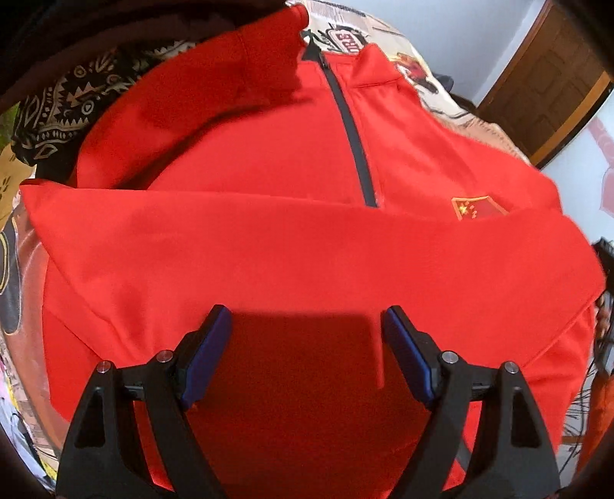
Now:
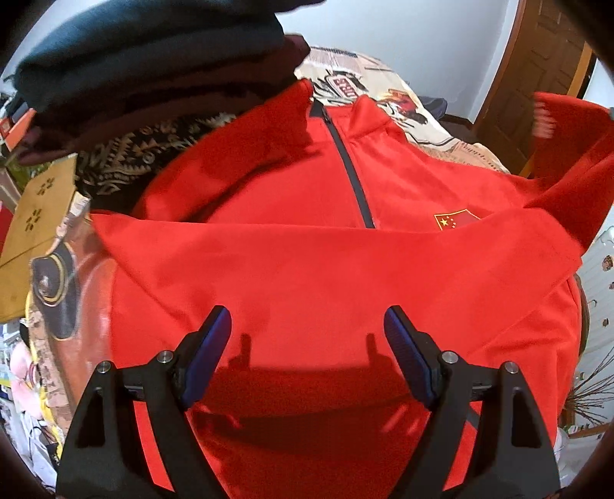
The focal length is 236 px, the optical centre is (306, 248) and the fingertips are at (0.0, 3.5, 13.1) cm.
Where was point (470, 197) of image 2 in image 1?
[490, 183]
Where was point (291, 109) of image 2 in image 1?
[275, 42]
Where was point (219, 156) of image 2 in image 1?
[169, 95]
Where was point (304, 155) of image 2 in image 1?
[291, 103]
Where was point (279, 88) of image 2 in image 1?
[260, 12]
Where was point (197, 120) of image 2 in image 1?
[144, 52]
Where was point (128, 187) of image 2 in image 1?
[67, 147]
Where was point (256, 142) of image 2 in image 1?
[222, 81]
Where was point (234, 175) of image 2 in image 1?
[190, 123]
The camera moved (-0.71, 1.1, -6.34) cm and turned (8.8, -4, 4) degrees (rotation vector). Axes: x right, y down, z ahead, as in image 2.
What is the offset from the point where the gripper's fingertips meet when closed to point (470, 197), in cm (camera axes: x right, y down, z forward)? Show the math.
Same point in image 1: (490, 183)
Lens distortion: too large to triangulate
Depth by eye ≈ 24.4 cm
Right of the camera ≈ 20.9 cm
Down from the camera ≈ -6.5 cm
Offset = (right, down, depth) − fingertips = (20.9, -6.5, 24.4) − (0.0, 3.5, 13.1) = (20.9, -10.0, 11.3) cm
Between the fingers? no
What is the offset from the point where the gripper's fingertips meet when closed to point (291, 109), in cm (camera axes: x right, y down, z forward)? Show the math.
Same point in image 1: (275, 42)
Lens distortion: too large to triangulate
Depth by eye ≈ 20.1 cm
Right of the camera ≈ -1.5 cm
Down from the camera ≈ -13.5 cm
Offset = (right, down, depth) − fingertips = (-1.5, -13.5, 20.1) − (0.0, 3.5, 13.1) = (-1.5, -17.0, 7.0) cm
Between the fingers? no
